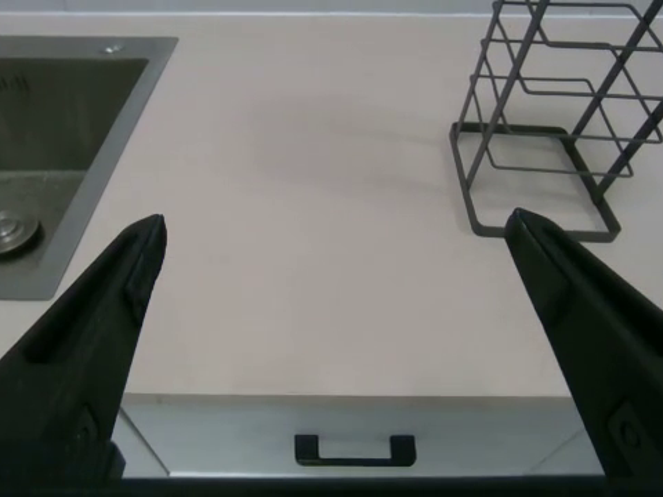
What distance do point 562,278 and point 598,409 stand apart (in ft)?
0.092

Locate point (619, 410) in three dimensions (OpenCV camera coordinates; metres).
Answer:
(0.053, 0.030, 0.085)

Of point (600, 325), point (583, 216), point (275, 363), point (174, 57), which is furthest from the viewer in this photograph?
point (174, 57)

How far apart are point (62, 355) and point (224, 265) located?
0.802ft

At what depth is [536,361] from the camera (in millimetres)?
282

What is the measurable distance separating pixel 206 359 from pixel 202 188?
0.163 m

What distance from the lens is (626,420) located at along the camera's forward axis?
0.083 metres

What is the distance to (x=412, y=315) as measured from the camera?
0.300 m

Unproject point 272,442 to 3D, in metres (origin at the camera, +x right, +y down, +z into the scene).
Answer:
(-0.046, 0.148, 0.338)

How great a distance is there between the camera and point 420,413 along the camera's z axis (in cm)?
29.8

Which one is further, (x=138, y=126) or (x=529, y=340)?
(x=138, y=126)

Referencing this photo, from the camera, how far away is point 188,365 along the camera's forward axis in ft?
0.876

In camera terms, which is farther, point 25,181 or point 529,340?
point 25,181

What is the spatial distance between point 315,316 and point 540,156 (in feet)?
0.903

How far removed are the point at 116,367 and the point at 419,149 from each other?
14.91 inches

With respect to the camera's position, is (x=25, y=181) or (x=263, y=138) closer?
(x=263, y=138)

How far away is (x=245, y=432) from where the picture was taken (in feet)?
1.028

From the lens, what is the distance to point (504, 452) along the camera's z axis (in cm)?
37.5

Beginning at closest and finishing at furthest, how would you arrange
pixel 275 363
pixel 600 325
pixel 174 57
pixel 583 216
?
pixel 600 325 → pixel 275 363 → pixel 583 216 → pixel 174 57

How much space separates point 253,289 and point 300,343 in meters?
0.053

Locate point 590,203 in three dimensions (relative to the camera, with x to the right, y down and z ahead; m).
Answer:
(0.216, -0.037, 0.390)

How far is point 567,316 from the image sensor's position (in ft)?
0.338

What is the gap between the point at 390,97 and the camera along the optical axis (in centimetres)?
49.3
